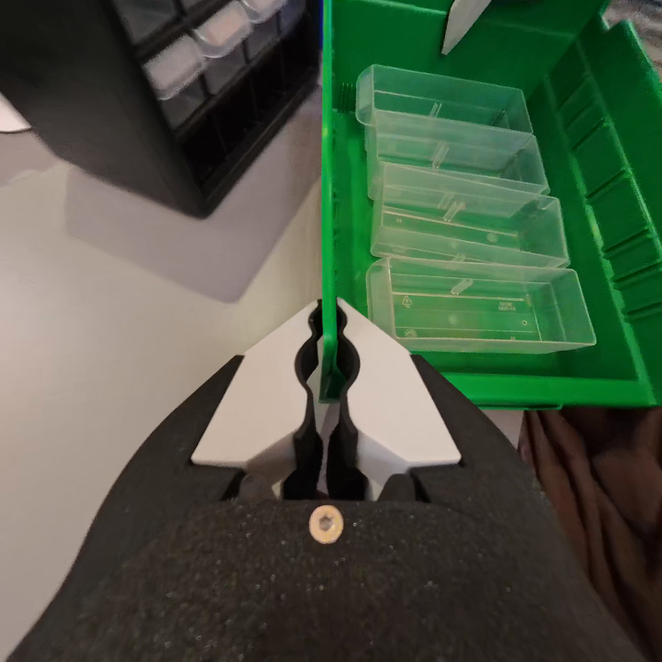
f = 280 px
**Question:** Tell me the distance from the viewpoint to point (427, 417). Use millimeters. Use a full sentence.
**Answer:** Along the camera's viewing axis, point (427, 417) is 74mm out.

**Question:** Tell me the distance from the viewpoint to the pale table at pixel (107, 340). Use millimeters. Use a full sentence.
**Answer:** Along the camera's viewing axis, the pale table at pixel (107, 340) is 212mm out.

**Question:** Tell me the distance from the viewpoint to the green bin at pixel (609, 150). Use millimeters. Use a full sentence.
**Answer:** Along the camera's viewing axis, the green bin at pixel (609, 150) is 198mm out.

**Question:** Tell me the distance from the viewpoint to the black drawer cabinet at pixel (107, 107). Use millimeters. Use a full sentence.
**Answer:** Along the camera's viewing axis, the black drawer cabinet at pixel (107, 107) is 181mm out.

**Question:** Tell me the distance from the viewpoint to point (97, 330). Use millimeters. Use a full sentence.
**Answer:** Along the camera's viewing axis, point (97, 330) is 214mm out.

**Question:** Tell me the distance from the viewpoint to point (540, 420). Use millimeters. Use a full sentence.
**Answer:** Along the camera's viewing axis, point (540, 420) is 233mm out.

**Question:** Tell me if point (593, 259) is nearer to the camera than 100mm.
**Answer:** nope

**Question:** how far away is point (261, 102) from the camera in this shot
Use millimeters. Use a full sentence.
**Answer:** The camera sees point (261, 102) at a depth of 293mm.

